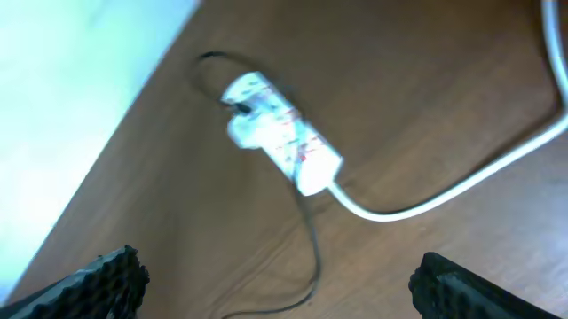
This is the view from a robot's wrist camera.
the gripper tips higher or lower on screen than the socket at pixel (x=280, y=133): Lower.
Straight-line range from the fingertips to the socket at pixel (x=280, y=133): 12.3in.
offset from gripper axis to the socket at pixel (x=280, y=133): Left 0.2in; down 2.5in.
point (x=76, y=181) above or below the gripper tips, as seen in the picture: Above.
